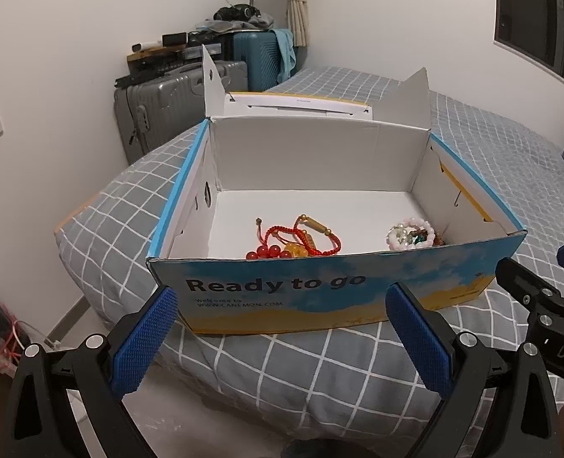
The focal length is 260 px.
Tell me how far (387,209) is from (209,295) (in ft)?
0.971

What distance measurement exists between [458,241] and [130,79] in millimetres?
860

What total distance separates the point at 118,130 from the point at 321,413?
0.927 m

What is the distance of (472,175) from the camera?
0.821 ft

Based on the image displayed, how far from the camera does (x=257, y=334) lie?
235 millimetres

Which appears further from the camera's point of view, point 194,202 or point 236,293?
point 194,202

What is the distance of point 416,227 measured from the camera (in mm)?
338

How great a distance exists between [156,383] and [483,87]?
5.975 ft

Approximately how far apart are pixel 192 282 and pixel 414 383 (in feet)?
0.711

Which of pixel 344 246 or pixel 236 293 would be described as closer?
pixel 236 293

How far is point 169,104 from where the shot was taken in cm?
59.2

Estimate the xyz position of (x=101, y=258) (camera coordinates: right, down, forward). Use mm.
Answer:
(-241, 43, 286)

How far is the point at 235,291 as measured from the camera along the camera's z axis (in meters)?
0.174

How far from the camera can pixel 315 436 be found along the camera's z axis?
217mm

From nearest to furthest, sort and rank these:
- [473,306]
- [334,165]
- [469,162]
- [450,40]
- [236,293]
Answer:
1. [236,293]
2. [473,306]
3. [334,165]
4. [469,162]
5. [450,40]

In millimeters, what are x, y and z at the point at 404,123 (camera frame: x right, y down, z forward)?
(225, -191, 411)

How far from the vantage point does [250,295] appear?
17.8cm

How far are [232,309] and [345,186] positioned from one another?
0.274m

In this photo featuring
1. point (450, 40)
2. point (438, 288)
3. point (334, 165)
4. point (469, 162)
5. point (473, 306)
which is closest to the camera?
point (438, 288)

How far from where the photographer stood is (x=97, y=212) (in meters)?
0.342

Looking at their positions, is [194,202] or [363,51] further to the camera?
[363,51]

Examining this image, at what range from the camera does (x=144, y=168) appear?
41.5cm

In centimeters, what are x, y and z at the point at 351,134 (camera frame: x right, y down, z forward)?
(9.6, -13.0, 33.4)
